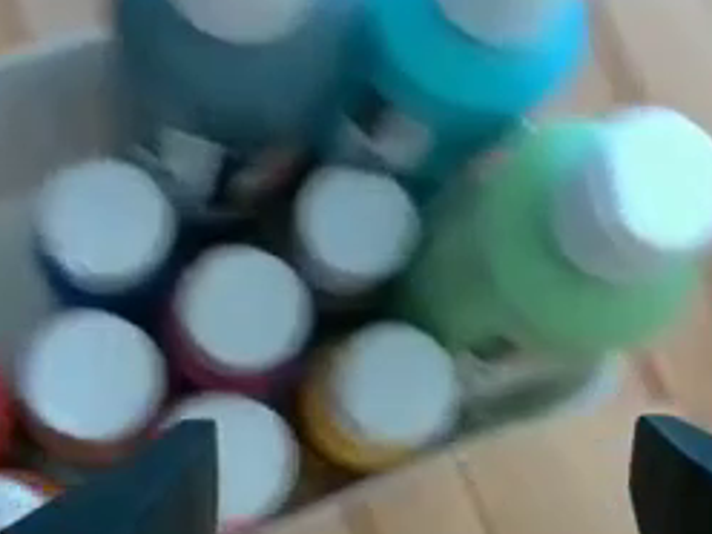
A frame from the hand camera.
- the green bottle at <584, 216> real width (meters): 0.050
